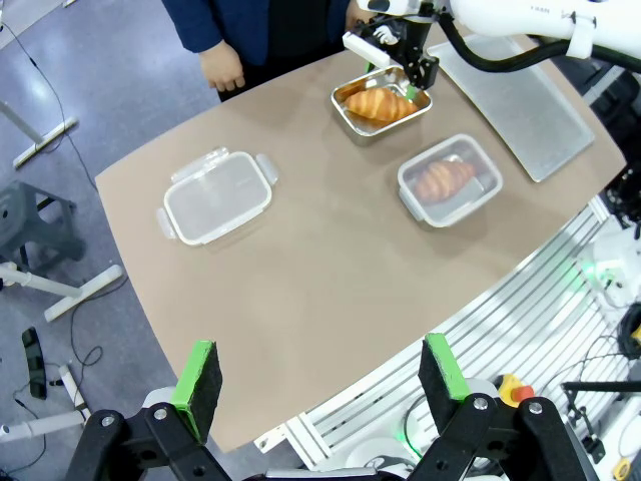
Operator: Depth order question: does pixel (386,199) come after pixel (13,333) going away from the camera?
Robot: No
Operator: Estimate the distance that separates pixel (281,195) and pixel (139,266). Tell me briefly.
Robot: About 0.296 meters apart.
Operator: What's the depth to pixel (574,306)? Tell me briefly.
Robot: About 0.764 meters from the camera.
